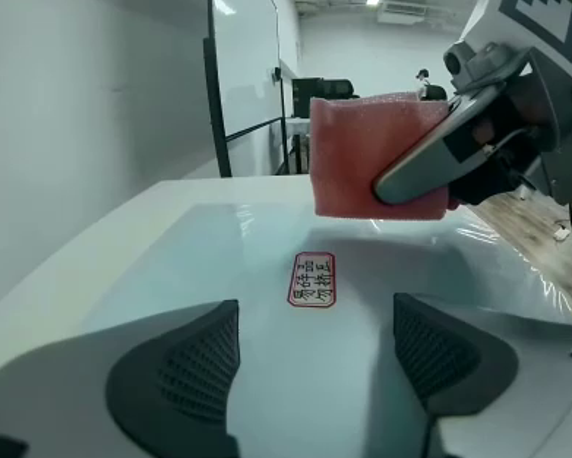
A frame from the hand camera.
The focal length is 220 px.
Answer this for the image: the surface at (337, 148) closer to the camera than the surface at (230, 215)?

yep

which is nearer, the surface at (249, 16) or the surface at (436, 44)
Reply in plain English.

Comparing how far the surface at (249, 16) and the surface at (436, 44) are from the camera, the nearer is the surface at (249, 16).

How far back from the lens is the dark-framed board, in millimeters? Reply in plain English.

The distance from the camera to the dark-framed board is 754 mm.

